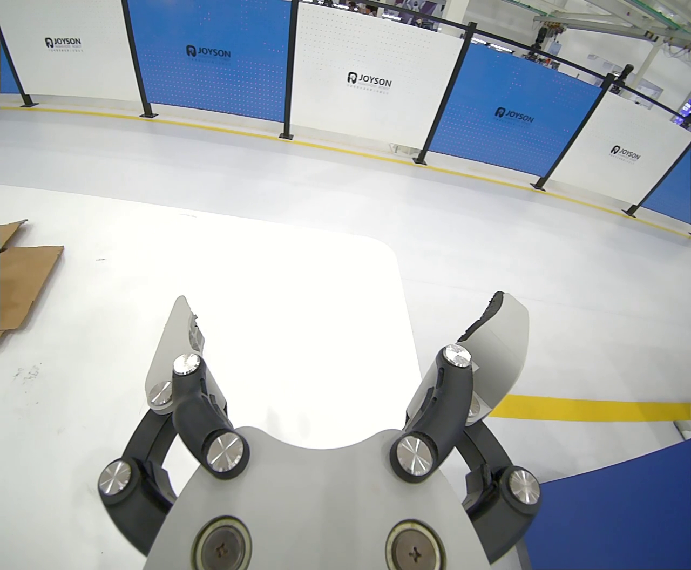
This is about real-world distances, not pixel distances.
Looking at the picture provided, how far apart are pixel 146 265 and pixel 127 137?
258.7cm

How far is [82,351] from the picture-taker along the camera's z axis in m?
0.263

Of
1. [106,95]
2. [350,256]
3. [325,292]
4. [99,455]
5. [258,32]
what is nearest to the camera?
[99,455]

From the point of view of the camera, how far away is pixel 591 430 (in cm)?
107.4

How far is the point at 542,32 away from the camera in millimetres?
2197

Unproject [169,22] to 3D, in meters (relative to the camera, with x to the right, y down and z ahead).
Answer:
(-1.311, -2.102, 2.010)

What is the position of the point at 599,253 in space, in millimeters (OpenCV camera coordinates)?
(2387, -176, 2064)

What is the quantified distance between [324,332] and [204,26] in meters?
2.904

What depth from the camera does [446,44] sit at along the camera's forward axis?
2.028 meters

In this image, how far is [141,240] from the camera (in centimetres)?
38.8

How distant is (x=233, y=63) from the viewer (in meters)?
2.190

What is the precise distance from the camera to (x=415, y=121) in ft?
7.983

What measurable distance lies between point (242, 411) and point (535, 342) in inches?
65.80

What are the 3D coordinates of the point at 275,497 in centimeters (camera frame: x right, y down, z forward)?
(-1.1, 4.5, 5.1)

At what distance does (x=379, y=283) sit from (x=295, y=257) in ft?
0.440

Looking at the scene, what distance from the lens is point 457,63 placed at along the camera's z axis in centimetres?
211.0

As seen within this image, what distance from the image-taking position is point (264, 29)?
79.29 inches

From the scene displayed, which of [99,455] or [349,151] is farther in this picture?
[349,151]

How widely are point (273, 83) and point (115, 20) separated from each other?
1.447 metres

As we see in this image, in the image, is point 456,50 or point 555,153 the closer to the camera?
point 456,50

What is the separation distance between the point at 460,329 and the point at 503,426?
0.460 m

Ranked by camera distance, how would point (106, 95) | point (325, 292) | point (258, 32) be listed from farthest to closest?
point (106, 95)
point (258, 32)
point (325, 292)

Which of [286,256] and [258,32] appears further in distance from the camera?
[258,32]
